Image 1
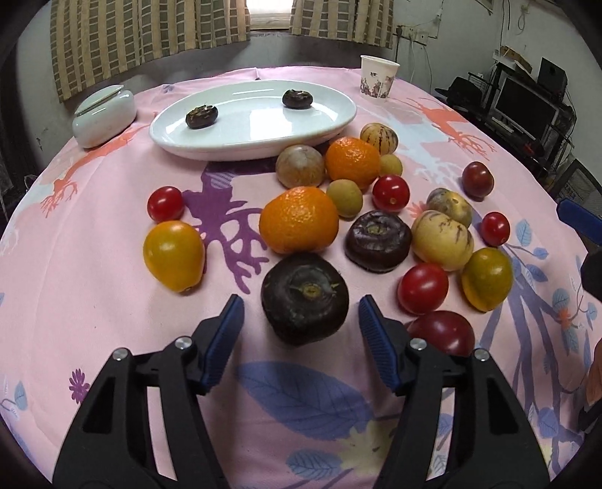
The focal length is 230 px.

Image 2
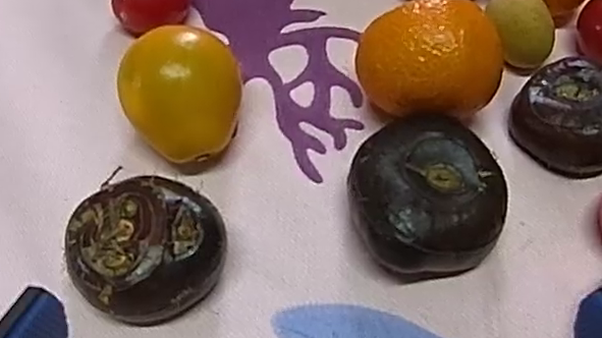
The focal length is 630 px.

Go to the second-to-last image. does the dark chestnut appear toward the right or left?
left
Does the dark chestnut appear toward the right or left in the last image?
right
